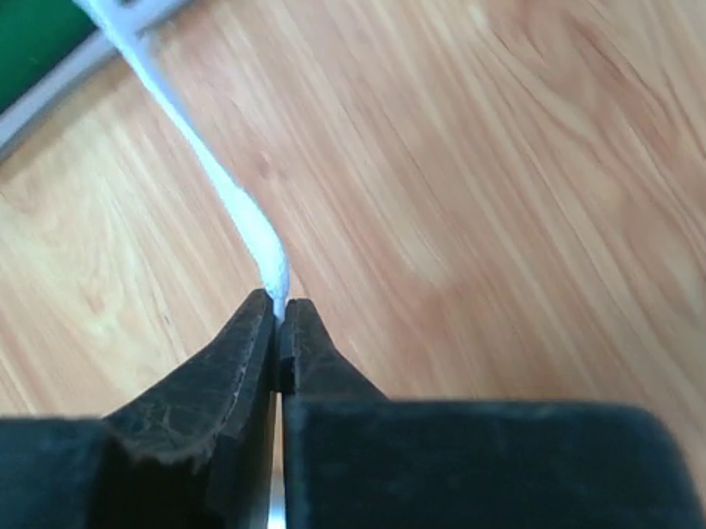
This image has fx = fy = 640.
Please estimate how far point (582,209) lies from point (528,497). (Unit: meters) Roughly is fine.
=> About 0.19 meters
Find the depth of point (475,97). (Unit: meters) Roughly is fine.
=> About 0.21 meters
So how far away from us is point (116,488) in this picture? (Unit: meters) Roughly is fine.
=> About 0.04 meters
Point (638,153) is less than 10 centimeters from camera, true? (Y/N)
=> N
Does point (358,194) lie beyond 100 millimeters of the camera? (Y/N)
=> Y
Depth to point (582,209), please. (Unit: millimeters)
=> About 209 millimeters
